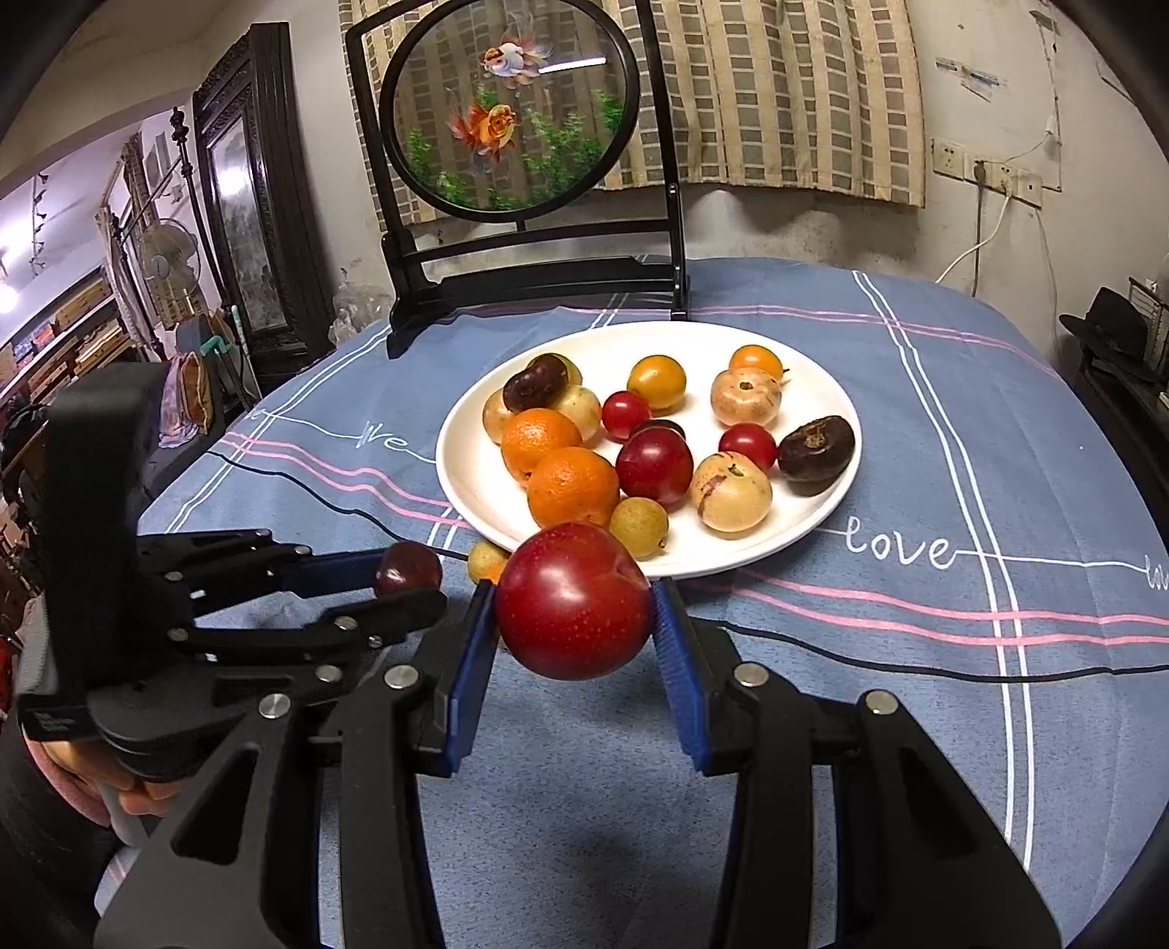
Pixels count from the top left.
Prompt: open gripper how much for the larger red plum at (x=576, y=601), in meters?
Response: 0.039 m.

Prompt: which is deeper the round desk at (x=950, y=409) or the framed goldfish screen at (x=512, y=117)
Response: The framed goldfish screen.

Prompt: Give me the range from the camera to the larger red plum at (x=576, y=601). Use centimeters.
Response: 10.2 cm.

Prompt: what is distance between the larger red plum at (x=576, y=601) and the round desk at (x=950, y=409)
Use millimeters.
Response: 319 mm.

